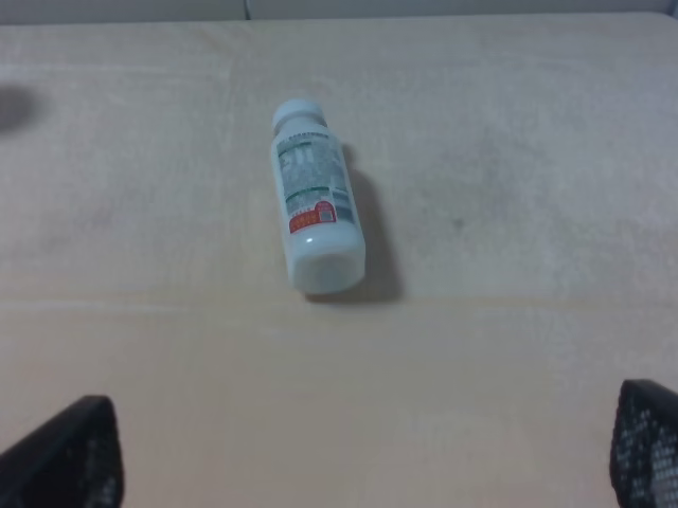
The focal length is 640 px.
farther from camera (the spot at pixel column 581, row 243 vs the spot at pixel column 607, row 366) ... The spot at pixel column 581, row 243
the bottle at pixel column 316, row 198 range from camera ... 0.418m
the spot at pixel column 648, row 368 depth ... 0.418m
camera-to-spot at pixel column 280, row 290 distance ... 0.454m
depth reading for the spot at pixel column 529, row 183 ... 0.527m
